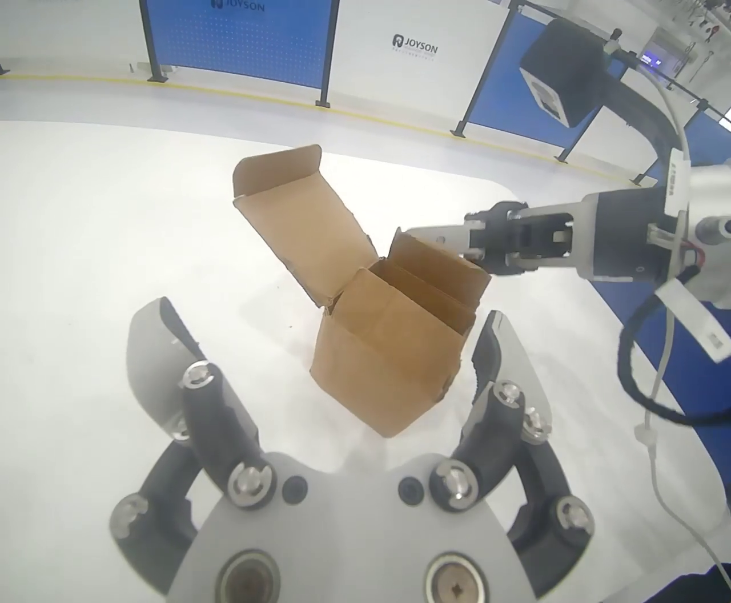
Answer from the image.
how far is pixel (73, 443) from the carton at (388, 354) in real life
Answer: 0.7ft
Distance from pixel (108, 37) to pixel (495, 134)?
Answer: 12.4ft
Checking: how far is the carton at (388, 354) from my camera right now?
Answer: 0.5ft
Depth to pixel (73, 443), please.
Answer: 0.5ft
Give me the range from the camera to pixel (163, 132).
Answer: 1.3ft
